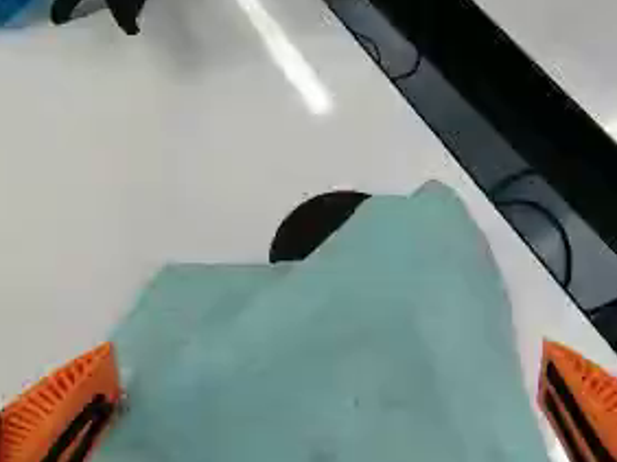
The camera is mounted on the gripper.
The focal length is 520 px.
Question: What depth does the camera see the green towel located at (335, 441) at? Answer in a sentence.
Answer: The range from the camera to the green towel located at (335, 441) is 232 mm.

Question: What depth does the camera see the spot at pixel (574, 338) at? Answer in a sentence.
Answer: The range from the camera to the spot at pixel (574, 338) is 283 mm.

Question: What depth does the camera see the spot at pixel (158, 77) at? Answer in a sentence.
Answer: The range from the camera to the spot at pixel (158, 77) is 359 mm.

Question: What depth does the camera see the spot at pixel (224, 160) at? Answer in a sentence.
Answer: The range from the camera to the spot at pixel (224, 160) is 333 mm.

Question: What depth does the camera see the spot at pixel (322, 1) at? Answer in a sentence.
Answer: The range from the camera to the spot at pixel (322, 1) is 382 mm.

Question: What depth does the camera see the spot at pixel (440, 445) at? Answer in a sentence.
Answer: The range from the camera to the spot at pixel (440, 445) is 225 mm.

